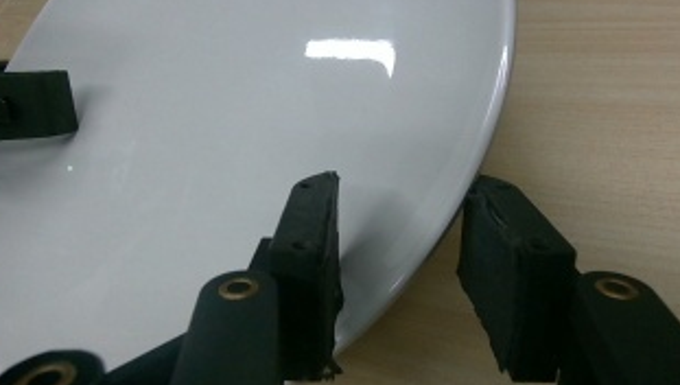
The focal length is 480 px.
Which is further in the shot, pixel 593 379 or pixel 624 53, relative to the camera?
pixel 624 53

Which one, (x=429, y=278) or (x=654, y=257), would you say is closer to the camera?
(x=654, y=257)

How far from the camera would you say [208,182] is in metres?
0.162

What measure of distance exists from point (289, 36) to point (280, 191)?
0.181 ft

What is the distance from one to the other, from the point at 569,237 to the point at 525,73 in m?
0.067

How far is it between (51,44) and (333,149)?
0.454 feet

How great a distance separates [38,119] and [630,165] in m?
0.202

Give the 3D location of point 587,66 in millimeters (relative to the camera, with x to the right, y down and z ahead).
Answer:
(89, -45, 166)

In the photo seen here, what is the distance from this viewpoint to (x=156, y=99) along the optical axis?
180 millimetres

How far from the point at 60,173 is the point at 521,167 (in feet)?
0.549

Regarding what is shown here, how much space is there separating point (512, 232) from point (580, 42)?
13.1 cm

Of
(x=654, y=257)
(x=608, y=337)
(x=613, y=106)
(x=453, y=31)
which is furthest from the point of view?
(x=613, y=106)

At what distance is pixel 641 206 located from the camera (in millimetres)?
139

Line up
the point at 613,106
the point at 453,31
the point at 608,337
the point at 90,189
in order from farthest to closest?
the point at 90,189 → the point at 613,106 → the point at 453,31 → the point at 608,337

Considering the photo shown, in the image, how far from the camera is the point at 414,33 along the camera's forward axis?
11.6 cm

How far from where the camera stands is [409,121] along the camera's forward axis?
0.112 meters

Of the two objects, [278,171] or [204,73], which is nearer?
[278,171]

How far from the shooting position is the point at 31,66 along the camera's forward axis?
19.3 centimetres

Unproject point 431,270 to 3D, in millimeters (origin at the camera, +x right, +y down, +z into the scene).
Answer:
(31, 26, 161)

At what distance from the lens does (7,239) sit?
17.1 centimetres

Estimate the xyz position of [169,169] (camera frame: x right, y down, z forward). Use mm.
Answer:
(-60, -8, 169)

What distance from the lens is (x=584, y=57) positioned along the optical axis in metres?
0.168

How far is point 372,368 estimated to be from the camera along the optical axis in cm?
15.4
